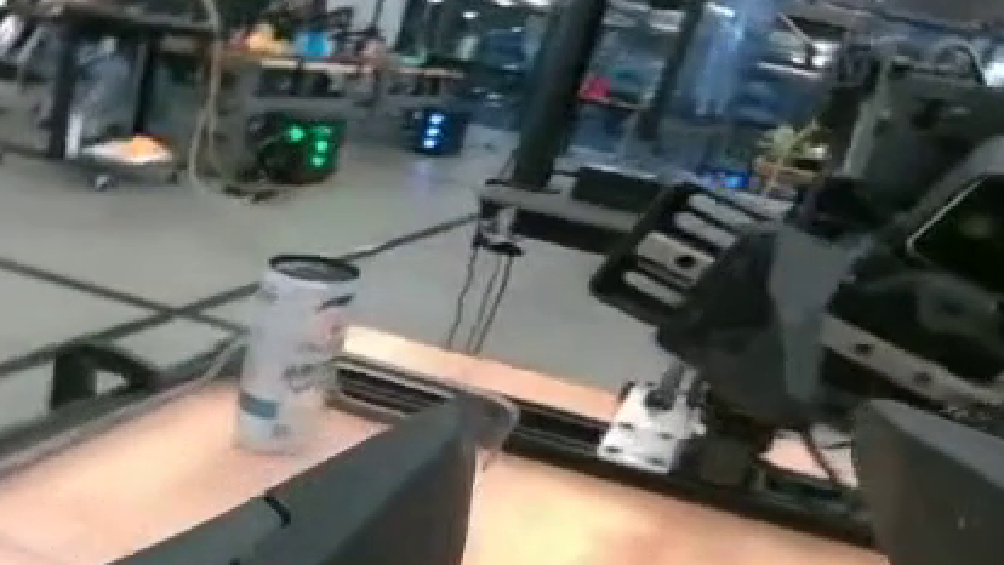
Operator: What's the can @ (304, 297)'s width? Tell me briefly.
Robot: 5.5cm
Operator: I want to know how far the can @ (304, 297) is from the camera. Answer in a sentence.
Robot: The camera is 47.9cm from the can @ (304, 297).
